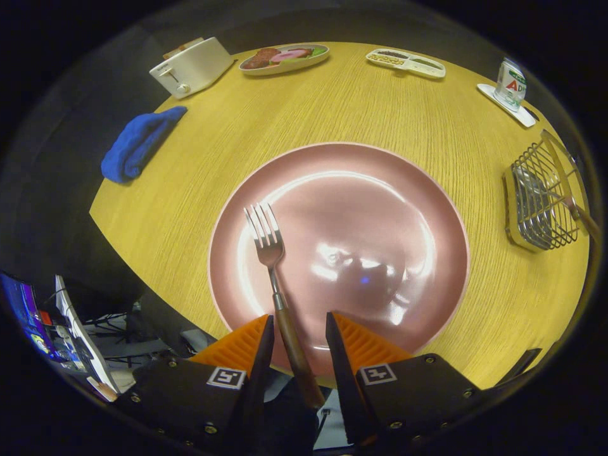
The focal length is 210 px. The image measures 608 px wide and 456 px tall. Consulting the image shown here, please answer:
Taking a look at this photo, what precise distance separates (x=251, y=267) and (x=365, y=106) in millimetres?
246

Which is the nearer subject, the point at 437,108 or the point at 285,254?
the point at 285,254

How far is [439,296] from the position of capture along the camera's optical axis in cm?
11.3

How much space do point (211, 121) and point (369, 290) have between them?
13.33 inches

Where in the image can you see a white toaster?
[192, 65]

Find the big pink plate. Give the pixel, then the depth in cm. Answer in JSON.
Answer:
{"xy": [383, 190], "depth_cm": 15.4}

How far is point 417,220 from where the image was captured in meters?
0.139

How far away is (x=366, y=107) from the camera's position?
20.7 cm

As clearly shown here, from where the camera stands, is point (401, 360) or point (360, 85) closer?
point (401, 360)

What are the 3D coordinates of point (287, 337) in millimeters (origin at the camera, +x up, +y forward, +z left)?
(-79, 115, 10)

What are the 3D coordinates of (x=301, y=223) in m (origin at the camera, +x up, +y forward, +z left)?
(0.004, 0.162, 0.002)

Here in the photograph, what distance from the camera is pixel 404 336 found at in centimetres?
11.1

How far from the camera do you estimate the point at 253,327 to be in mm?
115

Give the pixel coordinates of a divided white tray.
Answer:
(405, 62)

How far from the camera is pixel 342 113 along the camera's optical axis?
0.209 m

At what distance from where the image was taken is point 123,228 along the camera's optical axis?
0.790 feet

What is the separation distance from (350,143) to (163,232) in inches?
8.95

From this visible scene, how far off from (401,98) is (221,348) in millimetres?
349

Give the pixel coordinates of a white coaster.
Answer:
(491,92)

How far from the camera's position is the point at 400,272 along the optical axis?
0.436 feet

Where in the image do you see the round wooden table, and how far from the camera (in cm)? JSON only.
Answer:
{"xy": [332, 107], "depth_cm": 21.7}

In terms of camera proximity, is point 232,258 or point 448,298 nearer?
point 448,298

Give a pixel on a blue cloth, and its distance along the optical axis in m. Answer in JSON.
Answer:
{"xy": [139, 144], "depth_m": 0.251}
